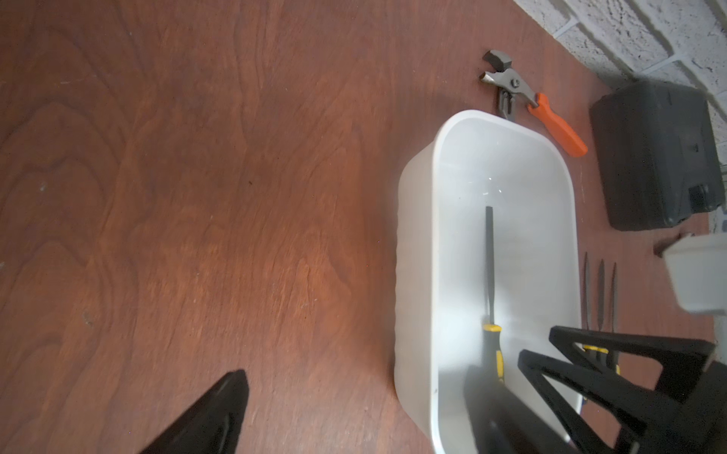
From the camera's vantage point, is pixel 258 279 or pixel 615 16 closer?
pixel 258 279

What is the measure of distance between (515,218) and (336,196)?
0.200m

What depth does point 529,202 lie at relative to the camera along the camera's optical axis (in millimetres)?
265

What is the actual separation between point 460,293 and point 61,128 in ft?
1.048

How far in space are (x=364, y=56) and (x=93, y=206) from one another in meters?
0.232

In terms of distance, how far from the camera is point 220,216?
17.8 centimetres

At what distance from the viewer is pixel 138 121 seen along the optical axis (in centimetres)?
16.4

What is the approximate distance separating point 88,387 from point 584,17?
2.187 feet

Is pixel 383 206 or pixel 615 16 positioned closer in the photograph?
pixel 383 206

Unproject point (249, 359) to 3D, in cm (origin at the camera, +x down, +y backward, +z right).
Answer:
(8.5, -17.7, -7.7)

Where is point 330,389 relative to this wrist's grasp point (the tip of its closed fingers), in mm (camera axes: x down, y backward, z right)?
(67, -103, -23)

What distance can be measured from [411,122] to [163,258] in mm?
231

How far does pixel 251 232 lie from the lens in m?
0.185

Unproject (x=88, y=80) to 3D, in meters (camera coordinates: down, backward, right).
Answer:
(-0.086, -0.156, -0.167)

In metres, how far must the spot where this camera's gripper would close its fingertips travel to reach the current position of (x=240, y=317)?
0.117

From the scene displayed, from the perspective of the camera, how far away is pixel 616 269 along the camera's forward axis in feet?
1.305

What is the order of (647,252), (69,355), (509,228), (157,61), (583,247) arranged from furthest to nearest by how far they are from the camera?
1. (647,252)
2. (583,247)
3. (509,228)
4. (157,61)
5. (69,355)

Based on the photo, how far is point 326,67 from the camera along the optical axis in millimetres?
223

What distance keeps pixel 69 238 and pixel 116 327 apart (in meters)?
0.055

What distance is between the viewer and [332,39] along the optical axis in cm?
22.8

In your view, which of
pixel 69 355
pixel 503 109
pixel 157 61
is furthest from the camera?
pixel 503 109

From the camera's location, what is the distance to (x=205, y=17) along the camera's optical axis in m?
0.187

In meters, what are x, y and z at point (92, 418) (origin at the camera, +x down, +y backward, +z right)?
(0.100, -0.143, -0.151)

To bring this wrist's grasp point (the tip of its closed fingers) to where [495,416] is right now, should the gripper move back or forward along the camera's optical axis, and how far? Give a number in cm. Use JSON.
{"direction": "back", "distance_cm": 2.0}

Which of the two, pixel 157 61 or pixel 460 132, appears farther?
pixel 460 132

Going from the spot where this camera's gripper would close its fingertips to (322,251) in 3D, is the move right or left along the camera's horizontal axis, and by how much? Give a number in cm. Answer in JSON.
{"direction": "left", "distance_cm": 3.0}

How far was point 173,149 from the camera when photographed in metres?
0.171
